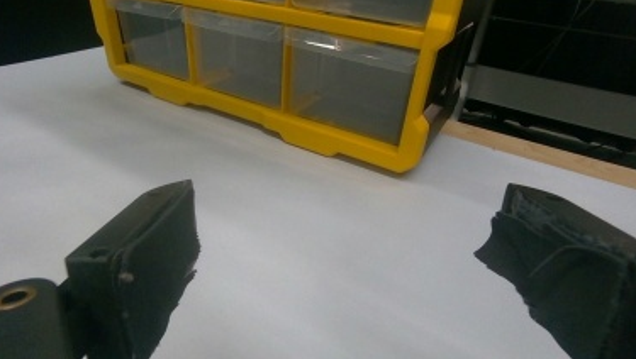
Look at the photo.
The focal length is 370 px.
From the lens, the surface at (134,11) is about 39 centimeters away.
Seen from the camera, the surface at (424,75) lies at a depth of 27 centimeters.
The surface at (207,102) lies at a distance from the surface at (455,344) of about 32 centimeters.
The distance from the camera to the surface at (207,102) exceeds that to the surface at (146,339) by 32 centimeters.
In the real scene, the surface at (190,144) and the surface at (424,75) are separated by 21 centimeters, point to point.
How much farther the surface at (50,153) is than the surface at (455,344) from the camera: 12 centimeters.
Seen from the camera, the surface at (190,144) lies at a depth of 34 centimeters.
